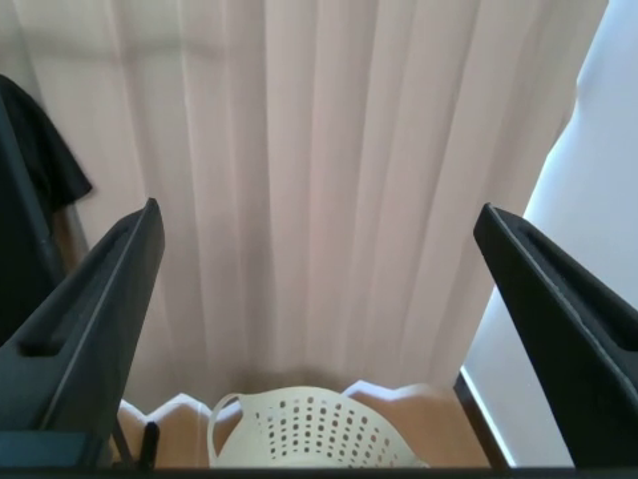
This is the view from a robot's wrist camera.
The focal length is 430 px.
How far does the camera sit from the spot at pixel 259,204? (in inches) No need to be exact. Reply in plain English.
The range from the camera to the spot at pixel 259,204 is 37 in.

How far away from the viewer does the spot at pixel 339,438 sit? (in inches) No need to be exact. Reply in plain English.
In camera coordinates, the spot at pixel 339,438 has a depth of 44 in.

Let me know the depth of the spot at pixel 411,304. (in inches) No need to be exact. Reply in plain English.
The distance from the camera to the spot at pixel 411,304 is 47 in.

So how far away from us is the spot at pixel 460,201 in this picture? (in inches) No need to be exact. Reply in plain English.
Looking through the camera, the spot at pixel 460,201 is about 41 in away.

